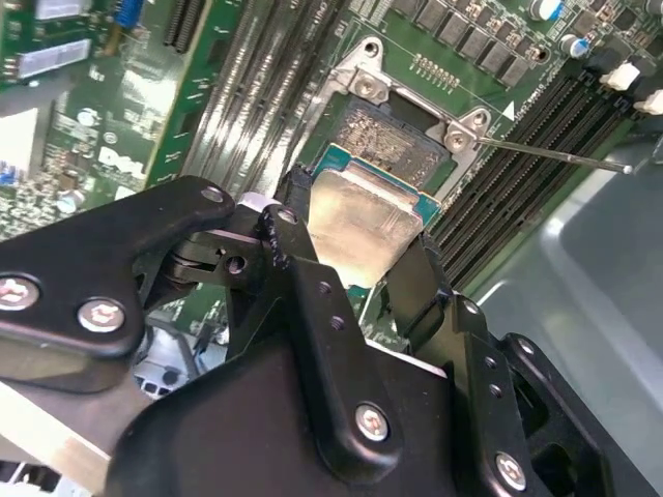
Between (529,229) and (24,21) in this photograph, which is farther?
(529,229)

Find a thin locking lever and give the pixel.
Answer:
(565, 156)

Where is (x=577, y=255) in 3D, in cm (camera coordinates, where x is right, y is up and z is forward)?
(11.3, -0.4, 18.5)

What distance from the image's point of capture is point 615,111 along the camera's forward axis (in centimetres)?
17.2

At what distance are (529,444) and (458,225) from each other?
5.00 inches

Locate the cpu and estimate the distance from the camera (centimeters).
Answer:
[364,213], 14.2 centimeters

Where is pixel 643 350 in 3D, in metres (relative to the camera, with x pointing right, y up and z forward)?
(0.110, -0.036, 0.142)

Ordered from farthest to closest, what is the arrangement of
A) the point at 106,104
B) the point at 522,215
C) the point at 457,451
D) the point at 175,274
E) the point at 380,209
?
the point at 522,215 > the point at 106,104 > the point at 380,209 > the point at 175,274 > the point at 457,451

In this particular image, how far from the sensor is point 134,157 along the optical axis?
188 mm

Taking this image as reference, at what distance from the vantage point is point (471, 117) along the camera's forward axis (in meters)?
0.18

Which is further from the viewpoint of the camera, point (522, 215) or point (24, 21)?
point (522, 215)

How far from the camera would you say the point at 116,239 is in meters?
0.07

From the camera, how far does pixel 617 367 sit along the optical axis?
0.481 ft

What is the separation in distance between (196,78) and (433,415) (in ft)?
0.44

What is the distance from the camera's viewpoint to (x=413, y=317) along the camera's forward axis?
13.0 centimetres

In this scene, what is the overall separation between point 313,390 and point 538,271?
6.68 inches

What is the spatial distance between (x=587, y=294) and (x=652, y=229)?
0.03 metres

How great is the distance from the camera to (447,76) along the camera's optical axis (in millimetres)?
167

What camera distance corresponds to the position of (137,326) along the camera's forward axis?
0.206 feet
